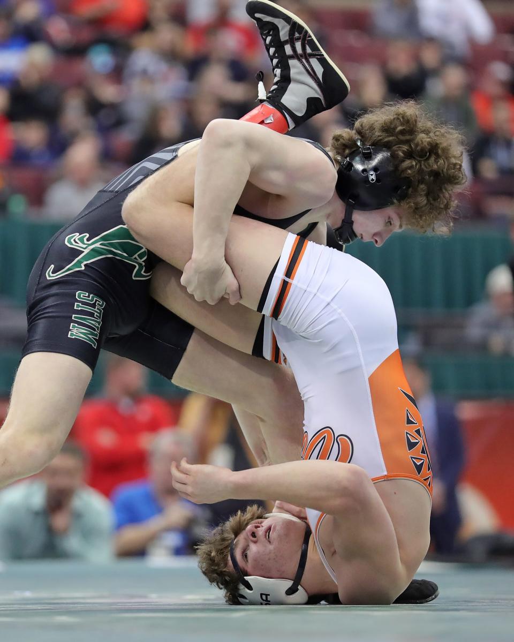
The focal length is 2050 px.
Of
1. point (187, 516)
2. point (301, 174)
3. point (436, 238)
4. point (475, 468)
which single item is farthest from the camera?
point (436, 238)

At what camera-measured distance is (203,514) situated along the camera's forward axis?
10.9 meters

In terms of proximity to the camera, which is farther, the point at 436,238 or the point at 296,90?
the point at 436,238

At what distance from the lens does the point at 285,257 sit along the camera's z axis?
216 inches

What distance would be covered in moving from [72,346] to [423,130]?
1.22 meters

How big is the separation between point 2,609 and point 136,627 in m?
1.34

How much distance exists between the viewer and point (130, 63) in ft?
58.8

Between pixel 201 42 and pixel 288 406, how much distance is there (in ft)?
45.2

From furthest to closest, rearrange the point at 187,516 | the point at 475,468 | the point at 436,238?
the point at 436,238, the point at 475,468, the point at 187,516

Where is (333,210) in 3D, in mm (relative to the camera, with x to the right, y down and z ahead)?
(225, -323, 5988)

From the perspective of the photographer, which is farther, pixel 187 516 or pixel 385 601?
pixel 187 516

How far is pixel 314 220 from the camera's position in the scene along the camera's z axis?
596cm

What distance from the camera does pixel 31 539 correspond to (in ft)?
35.5

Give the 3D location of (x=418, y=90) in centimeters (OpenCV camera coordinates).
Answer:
(150, -214, 1903)

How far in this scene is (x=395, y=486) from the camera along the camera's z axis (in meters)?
5.36

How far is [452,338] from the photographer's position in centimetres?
1380

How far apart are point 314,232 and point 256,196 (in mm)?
447

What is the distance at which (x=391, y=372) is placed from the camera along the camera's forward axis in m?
5.48

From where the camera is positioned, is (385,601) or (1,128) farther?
(1,128)

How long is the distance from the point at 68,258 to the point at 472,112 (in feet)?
44.5

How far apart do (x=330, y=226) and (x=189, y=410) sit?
609 centimetres

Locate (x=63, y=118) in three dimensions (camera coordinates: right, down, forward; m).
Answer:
(-1.54, -1.62, 16.30)

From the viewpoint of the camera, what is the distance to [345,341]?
17.7ft
